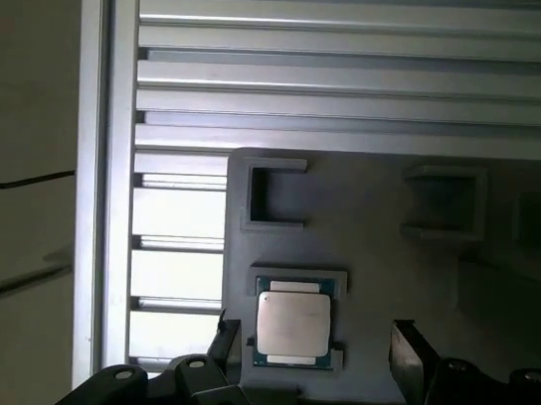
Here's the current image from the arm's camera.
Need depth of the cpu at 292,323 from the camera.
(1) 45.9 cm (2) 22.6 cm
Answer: 2
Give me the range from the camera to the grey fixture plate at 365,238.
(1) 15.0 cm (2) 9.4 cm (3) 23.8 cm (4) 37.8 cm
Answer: 3
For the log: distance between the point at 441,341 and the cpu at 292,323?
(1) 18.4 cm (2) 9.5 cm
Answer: 2
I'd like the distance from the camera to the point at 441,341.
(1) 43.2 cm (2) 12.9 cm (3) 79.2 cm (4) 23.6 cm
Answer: 4
